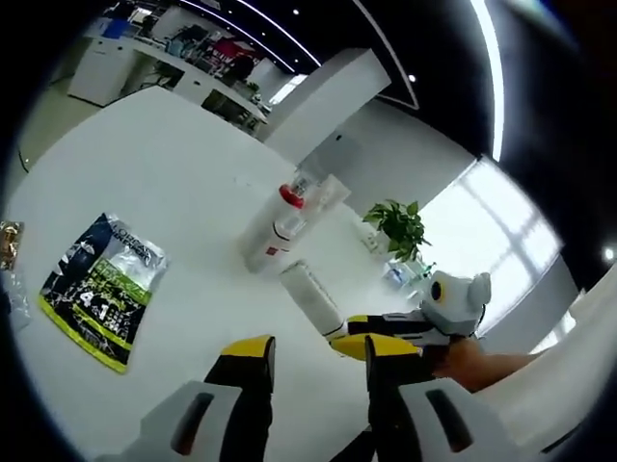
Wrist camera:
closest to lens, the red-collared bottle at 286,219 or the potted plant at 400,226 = The red-collared bottle.
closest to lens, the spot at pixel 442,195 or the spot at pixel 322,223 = The spot at pixel 322,223.
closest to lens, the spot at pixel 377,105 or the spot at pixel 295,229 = The spot at pixel 295,229.
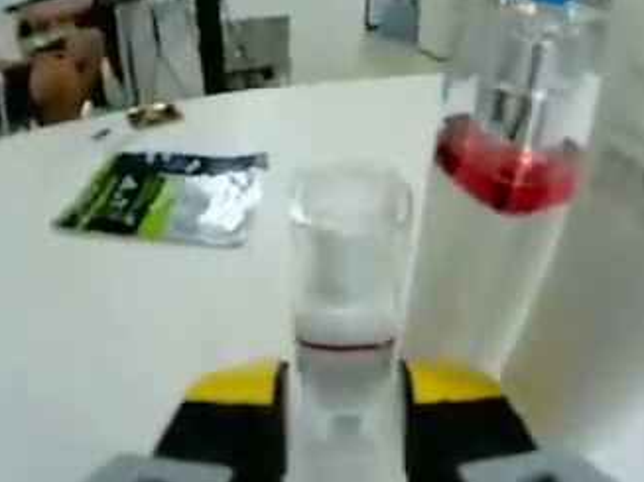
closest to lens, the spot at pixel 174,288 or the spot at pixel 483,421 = The spot at pixel 483,421.
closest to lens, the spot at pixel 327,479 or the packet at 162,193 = The spot at pixel 327,479.
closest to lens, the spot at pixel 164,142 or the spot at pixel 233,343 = The spot at pixel 233,343.
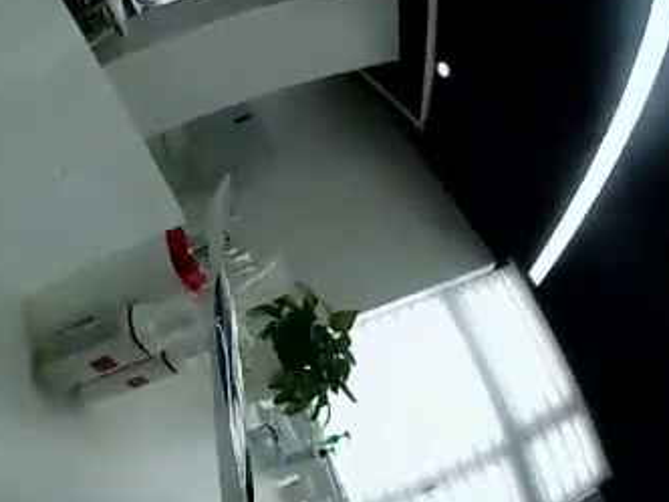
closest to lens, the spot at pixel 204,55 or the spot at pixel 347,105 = The spot at pixel 204,55.
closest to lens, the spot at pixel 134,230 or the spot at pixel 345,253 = The spot at pixel 134,230.
